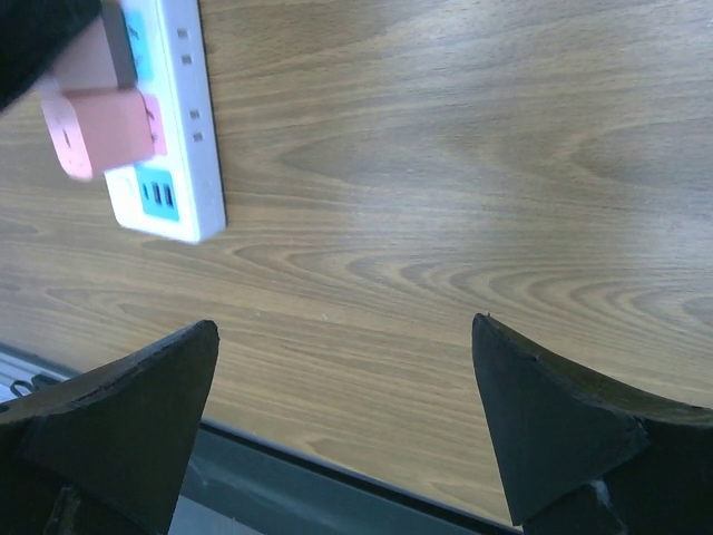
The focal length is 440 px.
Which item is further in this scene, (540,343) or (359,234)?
(359,234)

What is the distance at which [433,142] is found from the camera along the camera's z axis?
8.56 inches

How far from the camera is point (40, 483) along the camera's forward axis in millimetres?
67

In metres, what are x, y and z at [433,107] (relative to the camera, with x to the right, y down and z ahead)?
(0.036, -0.078, 0.210)

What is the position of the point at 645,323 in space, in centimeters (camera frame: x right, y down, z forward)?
(13.7, 2.5, 20.9)

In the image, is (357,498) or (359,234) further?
(357,498)

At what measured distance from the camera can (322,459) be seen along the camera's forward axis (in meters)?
0.367

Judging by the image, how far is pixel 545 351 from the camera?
0.353 feet

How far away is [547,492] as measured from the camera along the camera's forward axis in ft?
0.293

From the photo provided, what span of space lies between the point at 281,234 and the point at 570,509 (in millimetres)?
234

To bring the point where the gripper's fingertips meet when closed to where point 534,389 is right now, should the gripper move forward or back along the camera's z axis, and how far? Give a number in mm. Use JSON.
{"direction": "back", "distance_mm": 54}

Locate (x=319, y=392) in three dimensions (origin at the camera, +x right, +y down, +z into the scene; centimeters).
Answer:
(-3.0, 9.2, 33.4)

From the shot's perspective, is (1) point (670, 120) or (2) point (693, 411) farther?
(1) point (670, 120)

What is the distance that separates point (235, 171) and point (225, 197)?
0.073 ft

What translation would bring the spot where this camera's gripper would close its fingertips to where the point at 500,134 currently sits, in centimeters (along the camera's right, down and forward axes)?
(7.1, -8.2, 5.3)

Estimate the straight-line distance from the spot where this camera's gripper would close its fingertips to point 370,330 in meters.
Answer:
0.138

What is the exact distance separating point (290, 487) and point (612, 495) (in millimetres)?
387

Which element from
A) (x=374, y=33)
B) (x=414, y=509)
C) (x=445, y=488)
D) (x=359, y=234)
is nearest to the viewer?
(x=374, y=33)

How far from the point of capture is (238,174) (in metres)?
0.280

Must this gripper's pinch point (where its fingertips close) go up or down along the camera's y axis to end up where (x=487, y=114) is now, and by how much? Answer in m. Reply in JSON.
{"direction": "up", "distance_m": 0.091}

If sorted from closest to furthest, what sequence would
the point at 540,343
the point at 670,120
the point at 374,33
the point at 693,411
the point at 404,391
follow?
the point at 693,411 → the point at 670,120 → the point at 374,33 → the point at 540,343 → the point at 404,391

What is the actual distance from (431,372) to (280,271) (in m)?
0.120

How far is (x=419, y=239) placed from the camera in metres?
0.243

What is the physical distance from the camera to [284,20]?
0.738 feet

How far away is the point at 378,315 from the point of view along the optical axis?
278 millimetres

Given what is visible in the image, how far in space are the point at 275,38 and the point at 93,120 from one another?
0.337 ft

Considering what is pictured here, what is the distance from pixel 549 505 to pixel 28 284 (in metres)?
0.555
